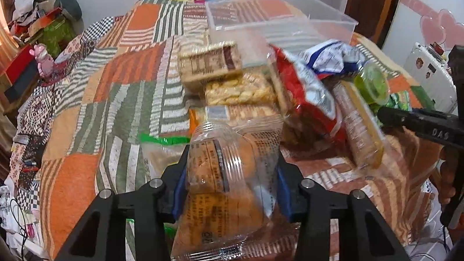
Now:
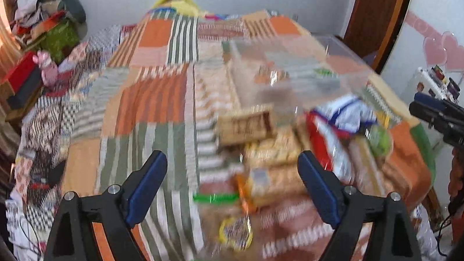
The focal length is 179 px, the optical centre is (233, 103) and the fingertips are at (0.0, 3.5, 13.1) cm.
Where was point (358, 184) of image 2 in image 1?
[349, 130]
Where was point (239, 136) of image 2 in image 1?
[198, 74]
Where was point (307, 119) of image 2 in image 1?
[276, 55]
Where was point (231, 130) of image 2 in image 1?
[189, 69]
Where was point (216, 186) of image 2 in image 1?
[175, 134]
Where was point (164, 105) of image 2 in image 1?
[140, 68]
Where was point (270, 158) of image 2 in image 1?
[231, 96]
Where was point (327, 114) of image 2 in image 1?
[304, 58]
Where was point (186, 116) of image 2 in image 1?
[159, 74]
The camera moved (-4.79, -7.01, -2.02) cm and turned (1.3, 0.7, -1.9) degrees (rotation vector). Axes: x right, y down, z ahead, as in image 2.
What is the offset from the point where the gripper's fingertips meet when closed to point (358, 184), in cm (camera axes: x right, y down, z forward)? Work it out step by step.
Same point in image 1: (349, 130)
Lens distortion: too large to triangulate
Depth ≈ 16.8 cm
Right of the camera ≈ 15.8 cm
Down from the camera ≈ 10.2 cm
From the fingertips = (right, down, depth) − fingertips = (15.8, 10.2, 16.8) − (0.0, 3.5, 13.1) = (15.8, 6.7, 3.7) cm
Between the fingers? no
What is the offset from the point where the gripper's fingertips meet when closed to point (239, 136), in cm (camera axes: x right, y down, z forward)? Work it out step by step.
Same point in image 1: (198, 74)
Lens distortion: small
With the camera's turn undone = (198, 74) rotated by (-1.3, -0.7, 1.9) degrees = (197, 77)
Disparity in y = 77 − 136 = -59 px
Pixels from centre = 77 − 103 = -26 px
Depth = (focal length × move down − pixels from centre × move ahead) / disparity = (179 × (-7.01) − (-26) × (-2.02)) / (-59) = (-1254.79 − 52.52) / (-59) = -1307.31 / (-59) = 22.2 cm
Right of the camera = (x − centre x) × depth / focal length = (239 − 233) × 22.2 / 179 = 0.7 cm
Down from the camera = (y − centre y) × depth / focal length = (136 − 103) × 22.2 / 179 = 4.1 cm
From the fingertips = (right, down, depth) − fingertips = (0.7, 4.1, 22.2) − (0.0, 3.5, 13.1) = (0.7, 0.6, 9.1) cm
Between the fingers? no
